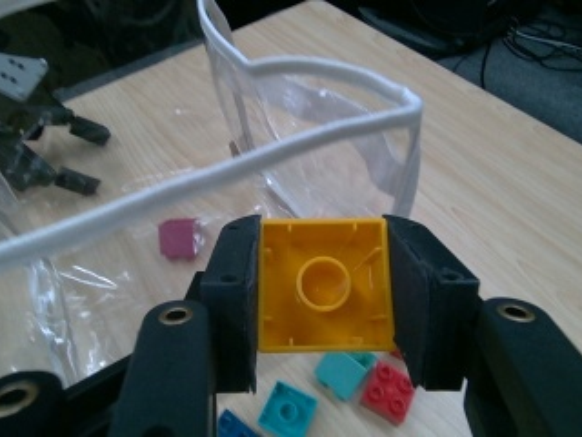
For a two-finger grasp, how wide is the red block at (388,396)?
0.032 m

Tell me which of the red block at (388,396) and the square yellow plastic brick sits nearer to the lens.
the square yellow plastic brick

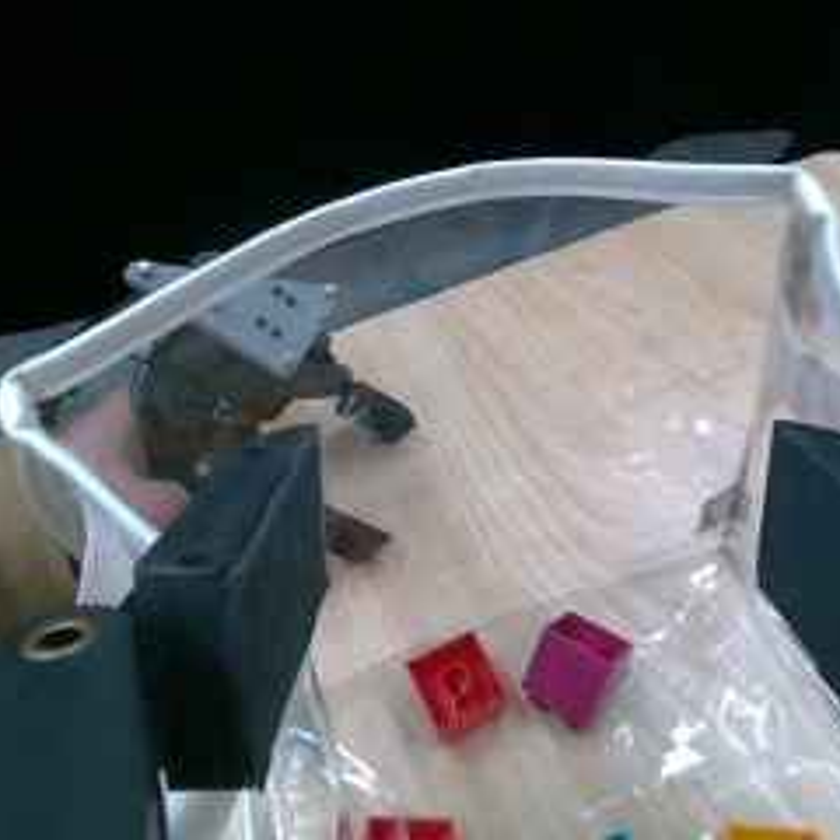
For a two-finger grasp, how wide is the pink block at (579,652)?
0.028 m

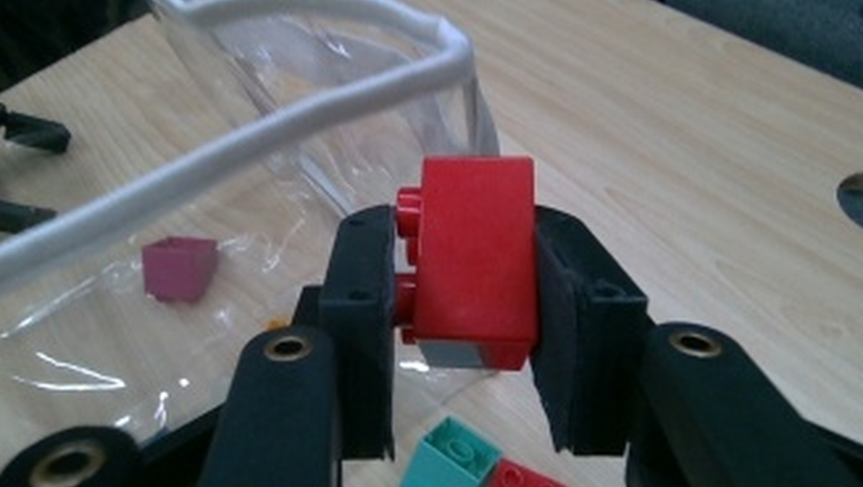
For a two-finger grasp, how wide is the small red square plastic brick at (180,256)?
0.039 m

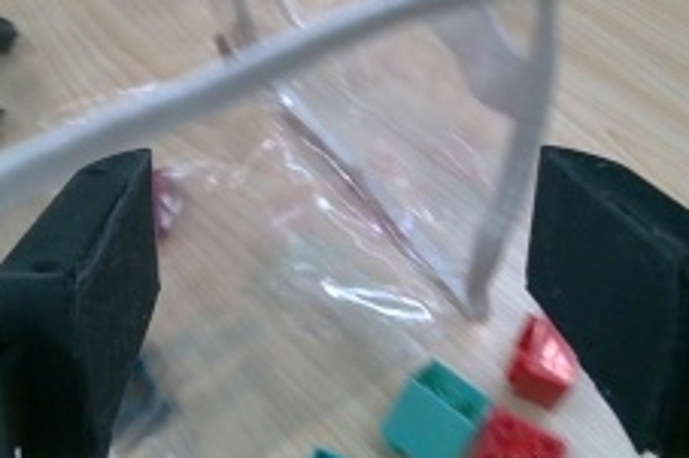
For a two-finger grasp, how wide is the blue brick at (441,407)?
0.031 m

